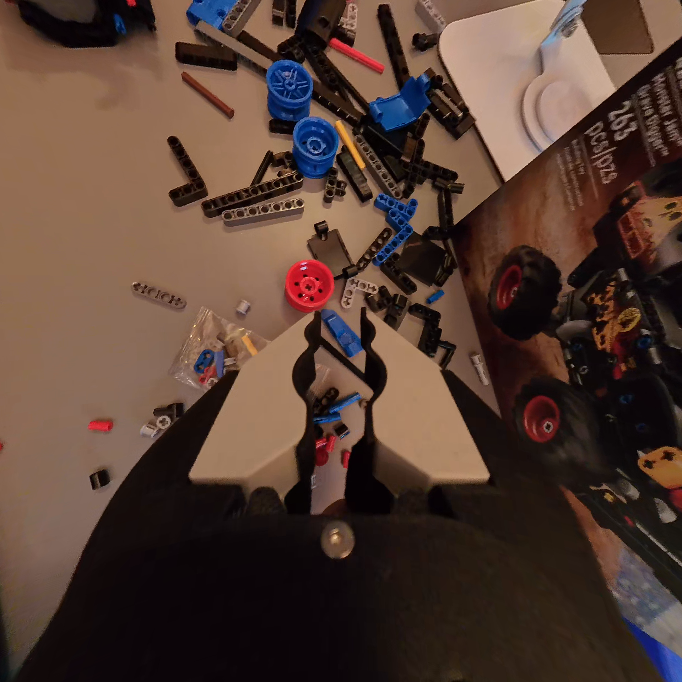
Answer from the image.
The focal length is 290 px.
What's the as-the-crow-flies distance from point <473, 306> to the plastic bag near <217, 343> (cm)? 18.6 cm or so.
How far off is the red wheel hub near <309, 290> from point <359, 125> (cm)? That's roughly 13.6 cm.
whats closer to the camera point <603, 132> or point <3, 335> Point <603, 132> is nearer the lens.
